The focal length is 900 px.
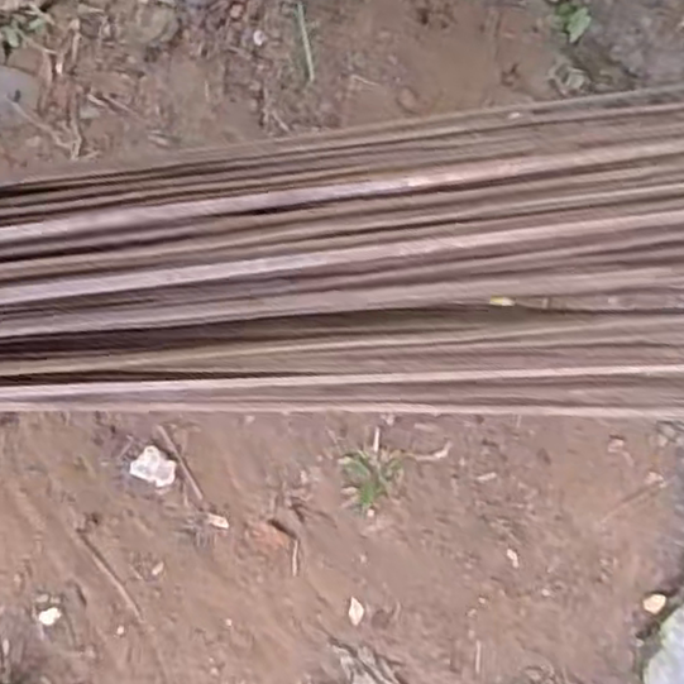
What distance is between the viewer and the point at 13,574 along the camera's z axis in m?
0.52

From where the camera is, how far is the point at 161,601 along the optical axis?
52.7 cm

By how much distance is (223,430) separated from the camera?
0.54m

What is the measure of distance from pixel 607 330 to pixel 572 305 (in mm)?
25

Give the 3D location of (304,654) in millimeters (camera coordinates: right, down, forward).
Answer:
(-22, 176, 528)

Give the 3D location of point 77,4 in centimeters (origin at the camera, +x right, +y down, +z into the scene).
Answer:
(-16.9, -21.5, 55.0)

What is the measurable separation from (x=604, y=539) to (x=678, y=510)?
4.6 cm

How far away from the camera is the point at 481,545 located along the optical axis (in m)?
0.54

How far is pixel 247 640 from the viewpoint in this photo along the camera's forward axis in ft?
1.74

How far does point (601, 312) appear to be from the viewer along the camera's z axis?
55.0cm

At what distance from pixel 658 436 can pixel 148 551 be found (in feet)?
1.00

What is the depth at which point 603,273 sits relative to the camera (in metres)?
0.55

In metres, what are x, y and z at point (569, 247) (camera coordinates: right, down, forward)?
(0.137, -0.058, 0.546)

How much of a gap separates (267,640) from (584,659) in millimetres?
179

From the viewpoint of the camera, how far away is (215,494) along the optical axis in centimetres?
53.3

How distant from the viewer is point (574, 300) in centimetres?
55.3

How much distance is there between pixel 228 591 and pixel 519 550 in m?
0.17

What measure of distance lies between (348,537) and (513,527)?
96 millimetres
